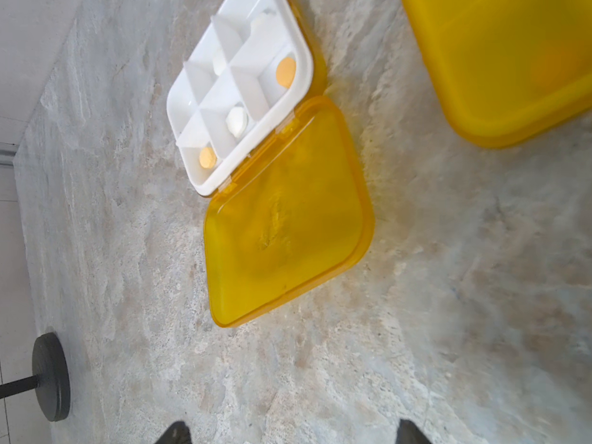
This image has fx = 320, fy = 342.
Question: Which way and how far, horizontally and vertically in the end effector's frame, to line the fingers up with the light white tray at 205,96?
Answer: left by 4.8 cm; up by 8.0 cm

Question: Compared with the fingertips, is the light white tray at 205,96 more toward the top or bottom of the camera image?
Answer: top

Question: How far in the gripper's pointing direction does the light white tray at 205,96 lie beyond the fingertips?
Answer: ~13.4 cm

